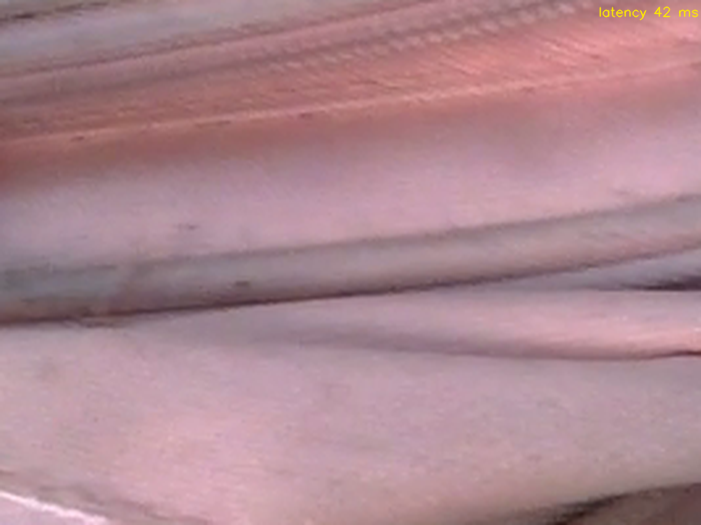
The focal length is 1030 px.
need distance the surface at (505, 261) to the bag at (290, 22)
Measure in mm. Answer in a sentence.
That's roughly 28 millimetres.
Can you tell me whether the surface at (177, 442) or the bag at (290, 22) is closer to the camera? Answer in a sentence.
The nearer one is the surface at (177, 442).
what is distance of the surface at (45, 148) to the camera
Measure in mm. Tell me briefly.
Around 104 millimetres.
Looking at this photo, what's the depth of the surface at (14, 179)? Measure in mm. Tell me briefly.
103 millimetres or so.
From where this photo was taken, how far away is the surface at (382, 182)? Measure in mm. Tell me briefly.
Depth: 93 millimetres.
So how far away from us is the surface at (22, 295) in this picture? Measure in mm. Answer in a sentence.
The surface at (22, 295) sits about 99 millimetres away.
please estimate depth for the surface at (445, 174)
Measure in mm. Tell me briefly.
Somewhere near 92 millimetres.
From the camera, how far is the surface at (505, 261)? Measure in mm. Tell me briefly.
About 88 millimetres.
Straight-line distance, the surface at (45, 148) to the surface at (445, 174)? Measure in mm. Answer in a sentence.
My estimate is 41 millimetres.
